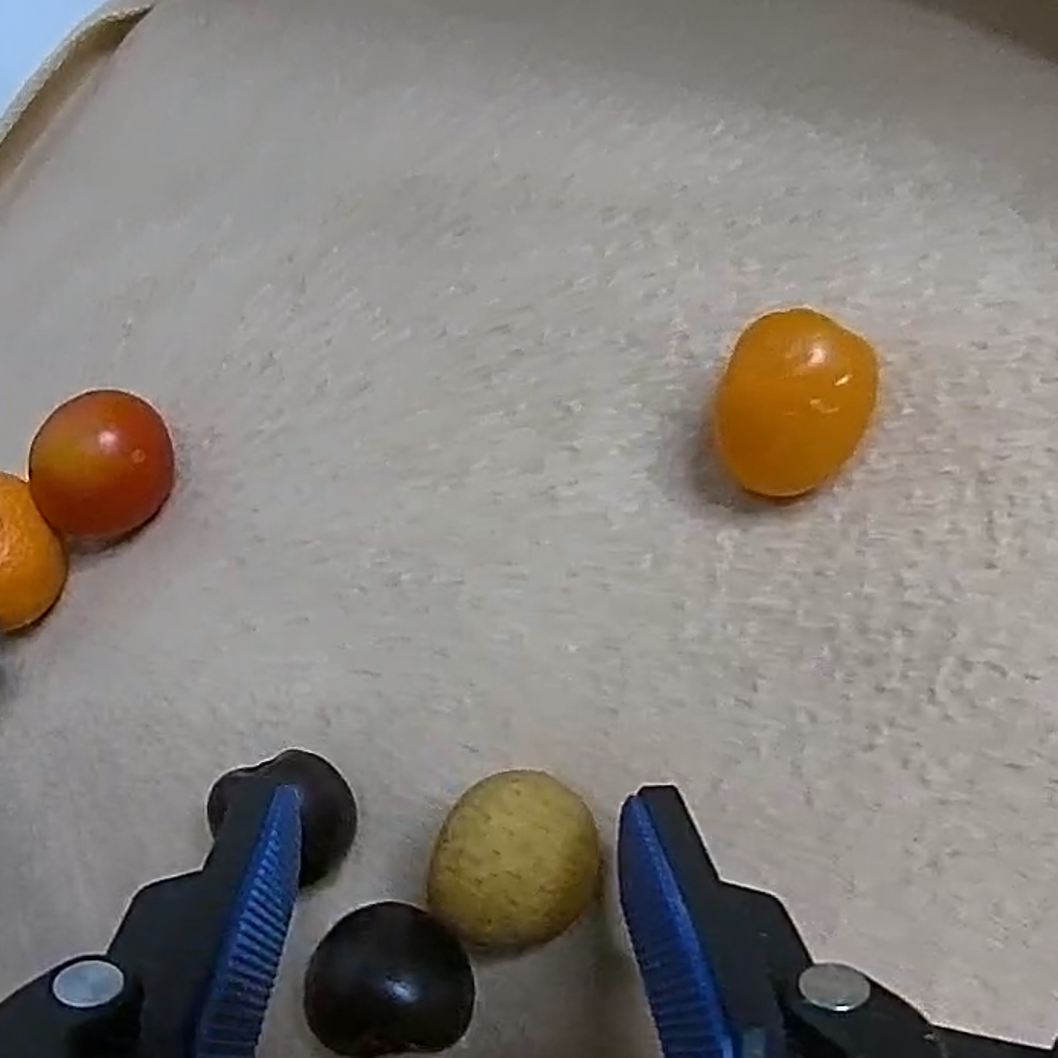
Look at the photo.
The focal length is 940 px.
If the kumquat located at column 795, row 423 drifted to the right in the image, would it gain clearance from the dark fruit located at column 387, row 977? Answer: yes
Is the pixel column number of the kumquat located at column 795, row 423 higher than that of the image's centre column? Answer: yes
If you cropped rows off the top of the photo one at a time, which of the dark fruit located at column 387, row 977 or the kumquat located at column 795, row 423 would disappear first? Answer: the kumquat
